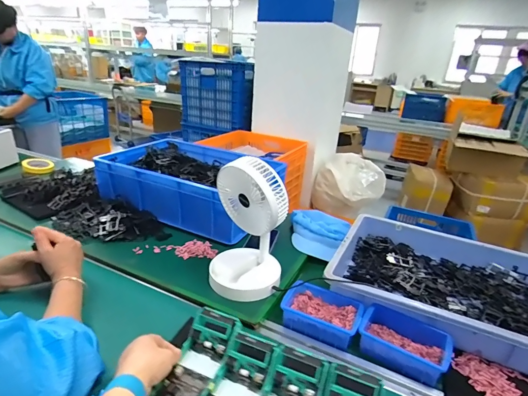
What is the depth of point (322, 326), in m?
0.643
